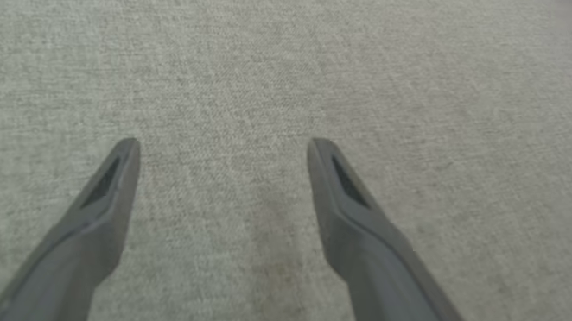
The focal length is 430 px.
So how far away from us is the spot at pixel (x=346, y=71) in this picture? 15.8 cm.
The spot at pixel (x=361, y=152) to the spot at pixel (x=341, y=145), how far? 0.7 cm.
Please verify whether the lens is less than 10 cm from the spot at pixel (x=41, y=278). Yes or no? Yes.
